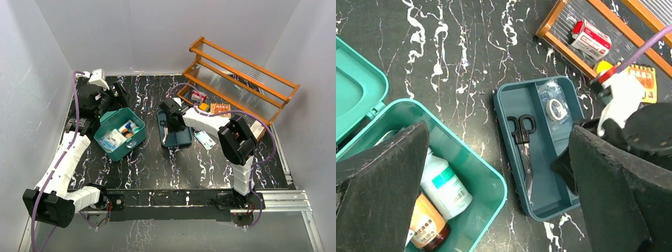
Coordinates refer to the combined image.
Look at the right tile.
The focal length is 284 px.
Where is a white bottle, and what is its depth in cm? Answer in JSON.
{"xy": [448, 183], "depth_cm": 35.3}
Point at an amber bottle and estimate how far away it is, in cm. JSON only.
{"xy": [427, 223], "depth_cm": 33.0}
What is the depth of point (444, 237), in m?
0.337
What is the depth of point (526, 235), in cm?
42.3
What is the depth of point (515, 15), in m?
0.541
